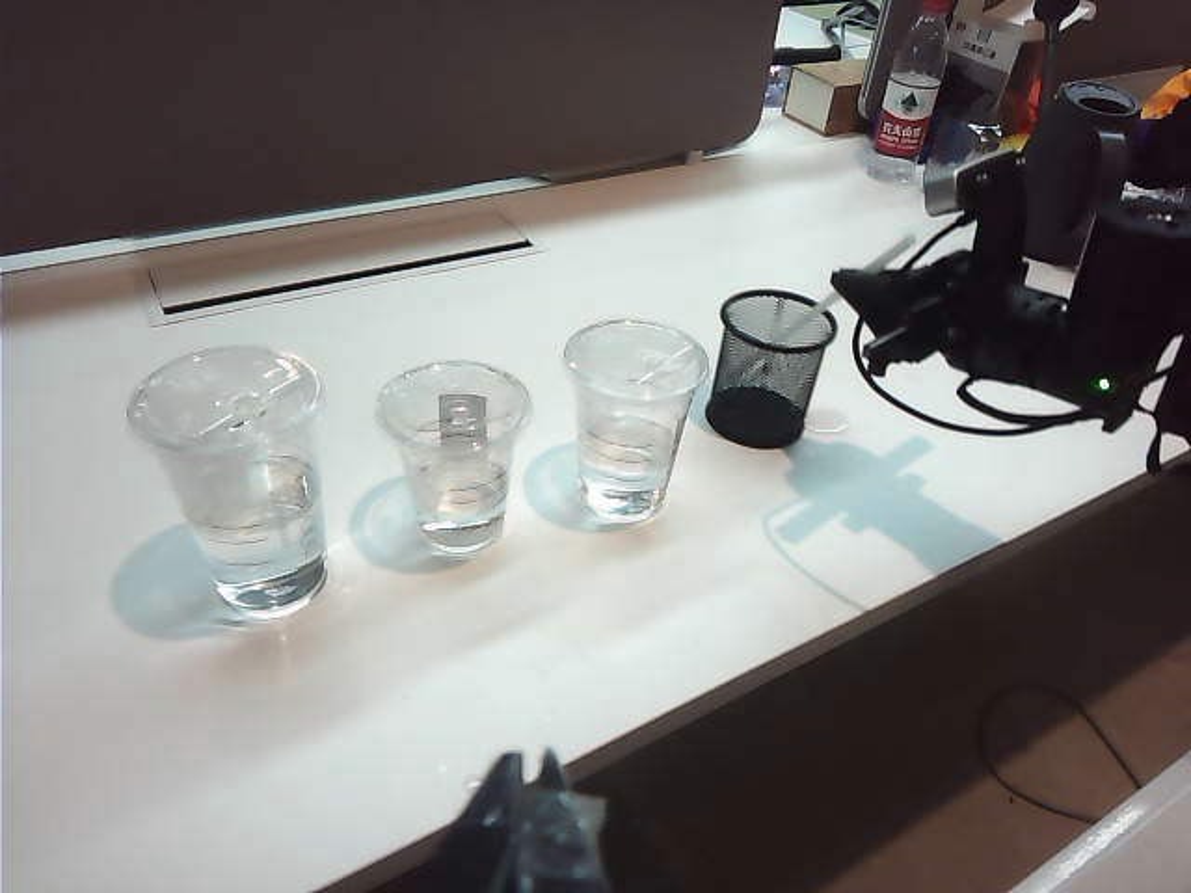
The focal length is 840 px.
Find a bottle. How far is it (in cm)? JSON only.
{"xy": [916, 75], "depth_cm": 108.3}
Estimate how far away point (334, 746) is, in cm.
46.1
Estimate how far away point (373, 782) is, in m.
0.448
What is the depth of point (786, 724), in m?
1.377
